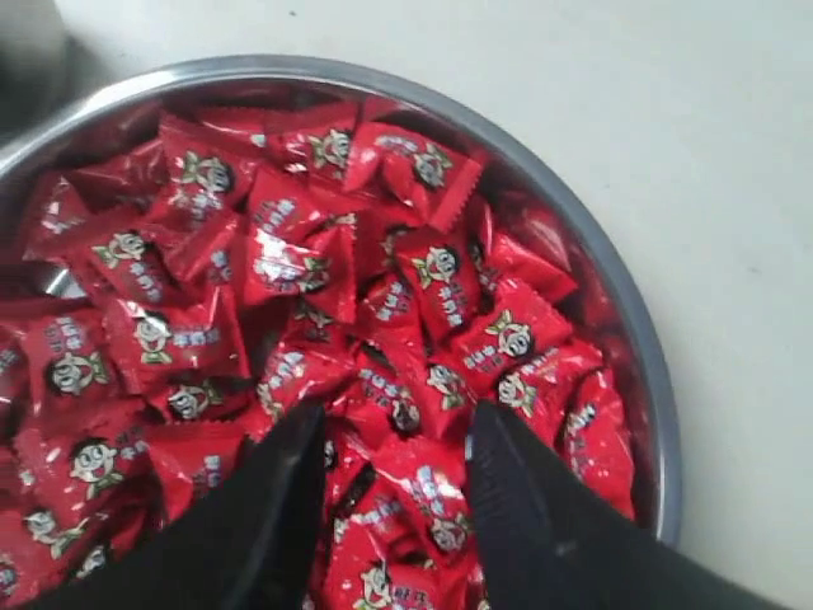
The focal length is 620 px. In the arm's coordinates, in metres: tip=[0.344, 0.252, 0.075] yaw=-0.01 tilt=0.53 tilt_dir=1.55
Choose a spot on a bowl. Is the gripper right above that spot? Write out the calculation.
Bowl: pixel (114, 120)
Spot straight below the gripper: (394, 422)
Gap right in the image ≈ -0.088 m
Gap up in the image ≈ 0.090 m
Image right, in the arm's axes = (cos(yaw), sin(yaw)) = (cos(-0.01), sin(-0.01)) = (1.000, -0.010)
Image up, in the arm's axes = (-sin(yaw), cos(yaw)) = (0.010, 1.000)
Move = gap right * image right + gap up * image up = -0.088 * (1.000, -0.010) + 0.090 * (0.010, 1.000) = (-0.087, 0.091) m
Goal = tip + move = (0.344, 0.252) + (-0.087, 0.091) = (0.257, 0.343) m
Length of the move = sqrt((-0.087)^2 + 0.091^2) = 0.126 m
Lined up (within 0.02 m)? 0.126 >= 0.02, so no
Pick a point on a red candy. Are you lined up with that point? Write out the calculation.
Red candy: pixel (524, 324)
Spot straight below the gripper: (394, 422)
Gap right in the image ≈ 0.041 m
Gap up in the image ≈ 0.031 m
Image right, in the arm's axes = (cos(yaw), sin(yaw)) = (cos(-0.01), sin(-0.01)) = (1.000, -0.010)
Image up, in the arm's axes = (-sin(yaw), cos(yaw)) = (0.010, 1.000)
Move = gap right * image right + gap up * image up = 0.041 * (1.000, -0.010) + 0.031 * (0.010, 1.000) = (0.041, 0.031) m
Goal = tip + move = (0.344, 0.252) + (0.041, 0.031) = (0.385, 0.283) m
Length of the move = sqrt(0.041^2 + 0.031^2) = 0.051 m
Lined up (within 0.02 m)? 0.051 >= 0.02, so no
